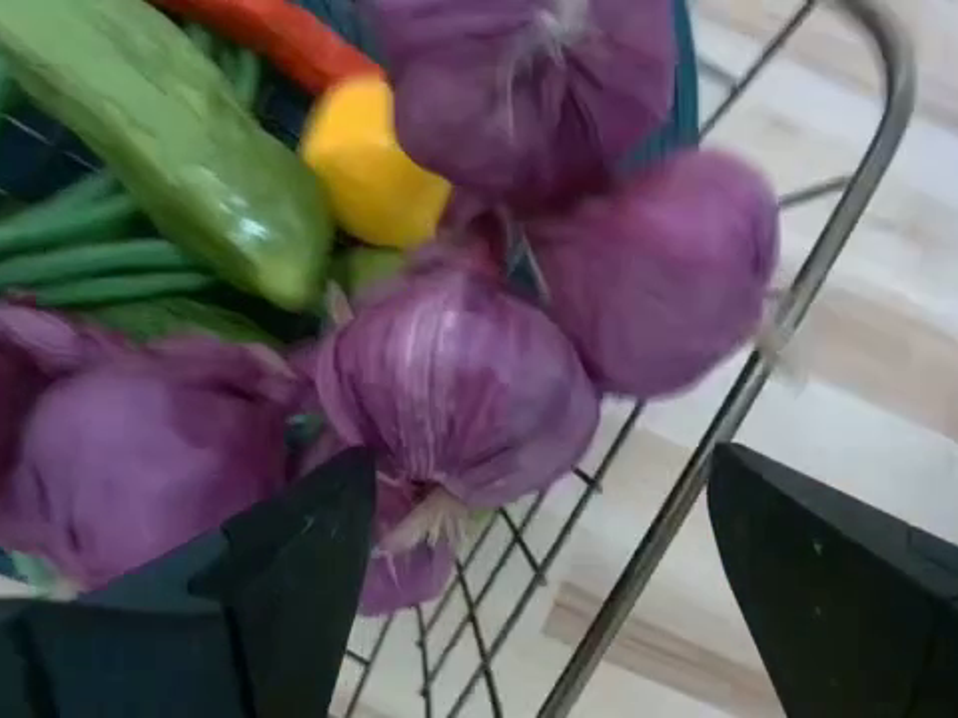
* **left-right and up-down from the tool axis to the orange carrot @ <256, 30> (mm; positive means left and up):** 83, 83
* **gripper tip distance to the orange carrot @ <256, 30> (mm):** 181
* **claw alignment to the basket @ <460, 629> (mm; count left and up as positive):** 18, -129
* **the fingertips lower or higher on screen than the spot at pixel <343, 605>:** higher
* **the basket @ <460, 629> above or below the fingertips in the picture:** below
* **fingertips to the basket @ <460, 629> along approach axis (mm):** 102
